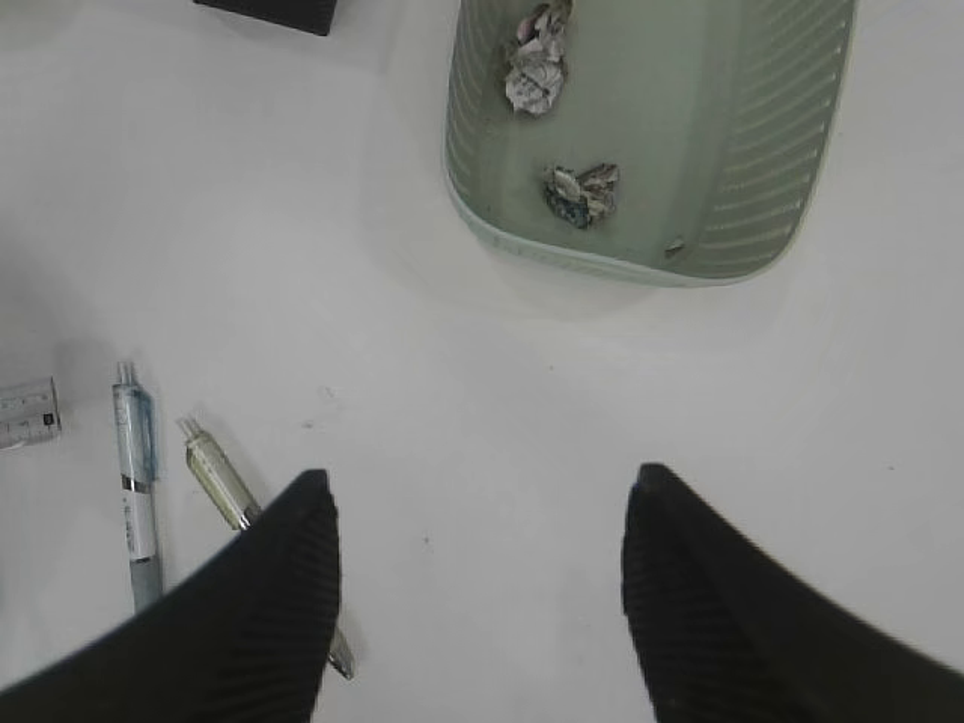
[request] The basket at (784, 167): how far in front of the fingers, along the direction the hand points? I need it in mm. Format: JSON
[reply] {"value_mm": 223}
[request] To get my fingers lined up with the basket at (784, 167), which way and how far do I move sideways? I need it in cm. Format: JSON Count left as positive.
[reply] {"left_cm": -13.8}
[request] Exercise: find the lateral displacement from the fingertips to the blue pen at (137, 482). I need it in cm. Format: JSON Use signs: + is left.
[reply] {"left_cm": 15.9}
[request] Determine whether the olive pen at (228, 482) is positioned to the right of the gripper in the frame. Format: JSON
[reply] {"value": false}
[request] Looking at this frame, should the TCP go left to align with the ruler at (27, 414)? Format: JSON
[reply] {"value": true}
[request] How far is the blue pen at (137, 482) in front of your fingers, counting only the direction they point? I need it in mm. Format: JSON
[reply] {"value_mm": 199}
